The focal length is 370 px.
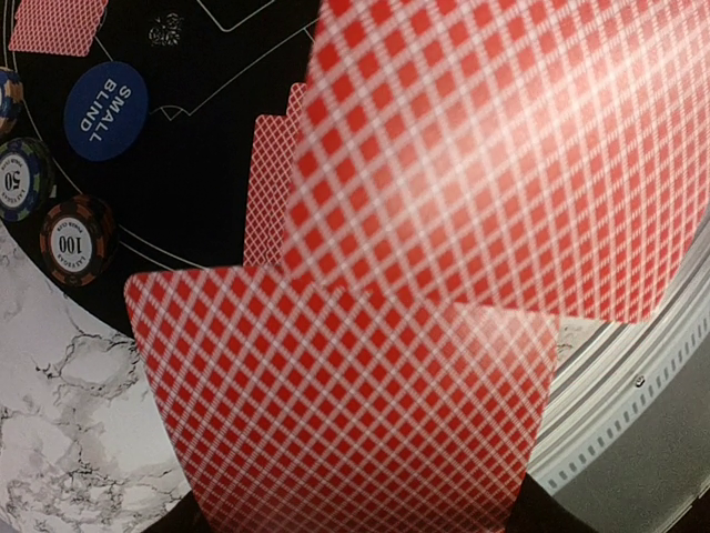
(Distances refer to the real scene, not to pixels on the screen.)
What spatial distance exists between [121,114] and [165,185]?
0.137 feet

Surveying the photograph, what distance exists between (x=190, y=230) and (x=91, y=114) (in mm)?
78

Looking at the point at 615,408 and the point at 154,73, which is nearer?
the point at 154,73

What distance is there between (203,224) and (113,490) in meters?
0.211

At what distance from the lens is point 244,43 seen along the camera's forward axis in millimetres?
142

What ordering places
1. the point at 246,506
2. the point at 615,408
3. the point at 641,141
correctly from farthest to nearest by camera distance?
the point at 615,408
the point at 246,506
the point at 641,141

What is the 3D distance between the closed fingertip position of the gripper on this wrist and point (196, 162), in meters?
0.142

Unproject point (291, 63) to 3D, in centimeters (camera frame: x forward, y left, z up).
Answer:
(14.8, 3.2, 9.4)

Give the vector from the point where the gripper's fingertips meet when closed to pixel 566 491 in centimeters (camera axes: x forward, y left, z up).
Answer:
(17.3, -18.4, -14.4)

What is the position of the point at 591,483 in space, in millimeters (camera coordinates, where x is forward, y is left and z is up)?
(271, -219, -199)

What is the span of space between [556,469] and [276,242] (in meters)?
0.278

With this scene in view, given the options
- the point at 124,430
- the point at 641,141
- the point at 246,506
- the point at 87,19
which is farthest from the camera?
the point at 124,430

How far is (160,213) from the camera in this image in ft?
0.514

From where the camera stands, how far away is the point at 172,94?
0.469ft

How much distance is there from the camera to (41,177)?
5.06 inches

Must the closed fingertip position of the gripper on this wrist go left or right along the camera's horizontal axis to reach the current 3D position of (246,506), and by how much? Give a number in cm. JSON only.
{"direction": "left", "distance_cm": 2.2}

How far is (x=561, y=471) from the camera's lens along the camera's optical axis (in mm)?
255

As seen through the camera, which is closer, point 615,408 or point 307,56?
point 307,56

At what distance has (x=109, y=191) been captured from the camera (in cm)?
14.9

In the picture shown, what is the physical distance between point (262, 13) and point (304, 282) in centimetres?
15.7

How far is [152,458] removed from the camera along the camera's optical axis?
195mm

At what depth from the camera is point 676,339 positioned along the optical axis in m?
0.238

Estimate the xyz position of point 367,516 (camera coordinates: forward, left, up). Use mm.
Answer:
(58, -1, -44)

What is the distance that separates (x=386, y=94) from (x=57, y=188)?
19.3 centimetres

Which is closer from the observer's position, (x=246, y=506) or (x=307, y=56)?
(x=246, y=506)

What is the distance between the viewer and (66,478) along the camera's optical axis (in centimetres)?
19.1

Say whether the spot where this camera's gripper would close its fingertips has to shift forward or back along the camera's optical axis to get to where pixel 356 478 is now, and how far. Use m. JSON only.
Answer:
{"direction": "back", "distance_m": 0.038}
